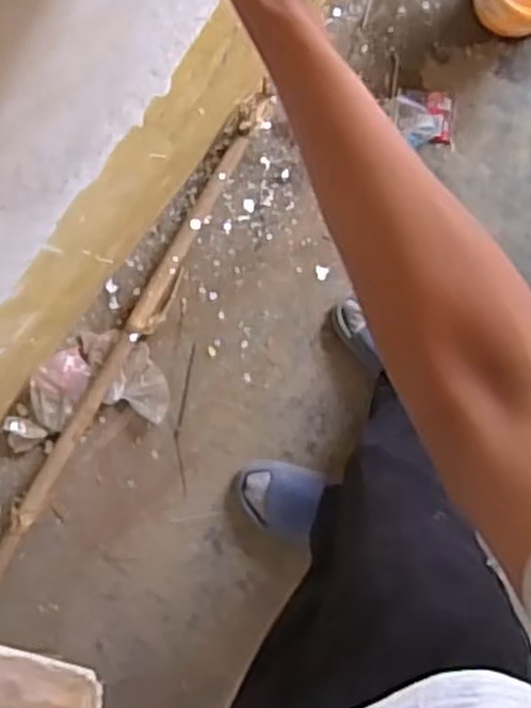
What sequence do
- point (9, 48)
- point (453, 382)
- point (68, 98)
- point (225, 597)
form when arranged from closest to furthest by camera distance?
point (453, 382) < point (9, 48) < point (68, 98) < point (225, 597)

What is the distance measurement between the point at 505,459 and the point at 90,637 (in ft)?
4.293

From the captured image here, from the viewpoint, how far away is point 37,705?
521mm

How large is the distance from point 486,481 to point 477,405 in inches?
1.32

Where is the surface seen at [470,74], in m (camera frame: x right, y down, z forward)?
(0.355, -0.485, 1.373)

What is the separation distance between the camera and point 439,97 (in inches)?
53.54

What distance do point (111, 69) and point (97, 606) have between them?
1.062m

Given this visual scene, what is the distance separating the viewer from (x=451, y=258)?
39.6 cm

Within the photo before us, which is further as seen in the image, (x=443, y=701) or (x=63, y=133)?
(x=63, y=133)

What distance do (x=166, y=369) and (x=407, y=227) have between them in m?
1.070

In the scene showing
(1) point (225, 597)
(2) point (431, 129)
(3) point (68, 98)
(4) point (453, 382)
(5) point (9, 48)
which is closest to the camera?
(4) point (453, 382)

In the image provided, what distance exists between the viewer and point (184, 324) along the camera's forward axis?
143.2 cm

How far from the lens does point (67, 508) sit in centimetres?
146.9

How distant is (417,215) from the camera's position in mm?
402

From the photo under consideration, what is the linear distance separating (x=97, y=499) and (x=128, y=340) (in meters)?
0.294

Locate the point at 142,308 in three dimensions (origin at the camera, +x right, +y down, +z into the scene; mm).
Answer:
(-215, -82, 1404)

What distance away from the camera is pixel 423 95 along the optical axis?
1367 mm

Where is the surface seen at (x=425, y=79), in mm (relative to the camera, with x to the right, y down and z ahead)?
(280, -480, 1382)

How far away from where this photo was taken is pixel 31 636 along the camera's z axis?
4.897 feet

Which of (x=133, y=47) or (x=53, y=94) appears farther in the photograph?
(x=133, y=47)

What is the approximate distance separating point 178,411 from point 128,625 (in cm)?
39.9

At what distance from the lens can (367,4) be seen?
136.3 centimetres

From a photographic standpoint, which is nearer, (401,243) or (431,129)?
(401,243)
